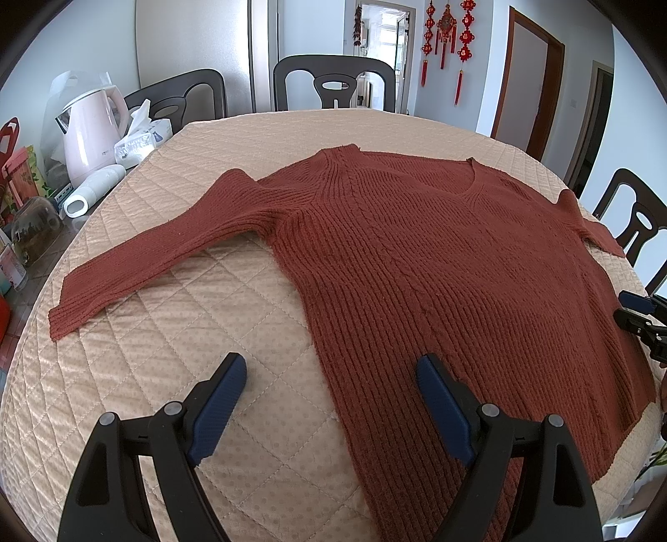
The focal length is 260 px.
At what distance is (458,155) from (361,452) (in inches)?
16.95

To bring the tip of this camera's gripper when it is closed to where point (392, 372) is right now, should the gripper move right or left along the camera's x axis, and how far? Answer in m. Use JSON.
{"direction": "right", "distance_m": 0.029}

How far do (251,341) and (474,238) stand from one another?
177mm

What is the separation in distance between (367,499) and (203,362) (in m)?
0.100

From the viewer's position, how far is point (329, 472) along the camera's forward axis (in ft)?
0.281

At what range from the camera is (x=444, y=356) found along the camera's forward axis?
0.113m

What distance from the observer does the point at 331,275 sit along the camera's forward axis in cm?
14.7

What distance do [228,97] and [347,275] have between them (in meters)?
1.092

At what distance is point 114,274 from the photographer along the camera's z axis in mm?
141

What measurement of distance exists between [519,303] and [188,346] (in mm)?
197

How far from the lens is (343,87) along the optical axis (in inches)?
25.55

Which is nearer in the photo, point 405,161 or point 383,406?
point 383,406

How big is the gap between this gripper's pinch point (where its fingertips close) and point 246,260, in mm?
85

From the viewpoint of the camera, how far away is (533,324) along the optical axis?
11.8cm

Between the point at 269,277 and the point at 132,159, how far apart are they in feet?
1.494

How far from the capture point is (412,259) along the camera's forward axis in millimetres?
156

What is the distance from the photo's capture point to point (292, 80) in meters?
0.629

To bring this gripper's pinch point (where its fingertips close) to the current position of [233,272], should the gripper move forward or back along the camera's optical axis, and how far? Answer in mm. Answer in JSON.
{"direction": "forward", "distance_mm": 29}

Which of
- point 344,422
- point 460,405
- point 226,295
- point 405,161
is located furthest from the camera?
point 405,161

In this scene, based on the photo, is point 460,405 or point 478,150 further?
point 478,150

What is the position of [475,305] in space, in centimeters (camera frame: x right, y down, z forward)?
(8.1, 1.1, 12.7)

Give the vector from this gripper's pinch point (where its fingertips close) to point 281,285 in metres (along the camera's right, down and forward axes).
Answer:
(-0.029, -0.036, 0.022)

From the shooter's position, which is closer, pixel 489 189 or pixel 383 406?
pixel 383 406

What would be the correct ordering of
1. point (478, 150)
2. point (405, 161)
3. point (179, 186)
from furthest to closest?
point (478, 150) > point (405, 161) > point (179, 186)

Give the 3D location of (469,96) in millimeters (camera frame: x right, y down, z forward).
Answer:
(1278, -1750, 1613)

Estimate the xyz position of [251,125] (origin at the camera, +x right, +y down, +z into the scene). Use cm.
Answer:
(-15.9, -32.5, 42.7)

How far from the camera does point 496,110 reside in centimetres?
150.3
